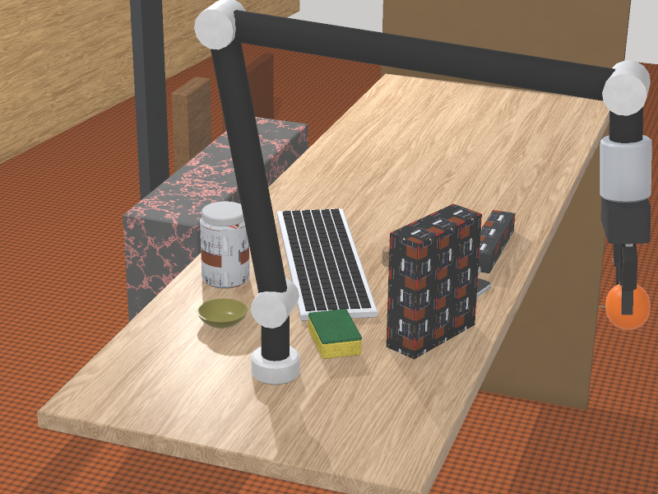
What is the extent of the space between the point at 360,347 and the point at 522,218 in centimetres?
64.0

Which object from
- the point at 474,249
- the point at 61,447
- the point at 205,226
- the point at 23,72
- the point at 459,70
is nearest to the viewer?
the point at 459,70

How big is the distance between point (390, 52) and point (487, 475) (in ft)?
5.94

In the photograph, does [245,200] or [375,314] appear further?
[375,314]

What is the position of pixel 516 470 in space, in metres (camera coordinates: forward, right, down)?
(3.421, 0.476, 0.566)

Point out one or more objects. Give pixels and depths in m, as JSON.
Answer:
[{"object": "keyboard", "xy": [325, 263], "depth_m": 2.433}]

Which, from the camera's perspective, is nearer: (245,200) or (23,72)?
(245,200)

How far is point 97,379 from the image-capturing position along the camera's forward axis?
2082mm

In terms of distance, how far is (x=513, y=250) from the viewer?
252.2 cm

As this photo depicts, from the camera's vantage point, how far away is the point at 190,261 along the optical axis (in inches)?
127.63

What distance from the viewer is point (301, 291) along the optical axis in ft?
7.63

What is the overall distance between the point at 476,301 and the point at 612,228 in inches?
22.15

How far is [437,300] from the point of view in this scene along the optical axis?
2.15 meters

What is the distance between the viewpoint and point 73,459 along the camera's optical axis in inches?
135.55

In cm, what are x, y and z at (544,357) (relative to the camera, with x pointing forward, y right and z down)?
(366.3, 58.4, 30.0)

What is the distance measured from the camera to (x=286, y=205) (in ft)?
8.87

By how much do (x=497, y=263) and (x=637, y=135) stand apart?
0.71 meters

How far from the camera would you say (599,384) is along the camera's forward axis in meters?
3.81
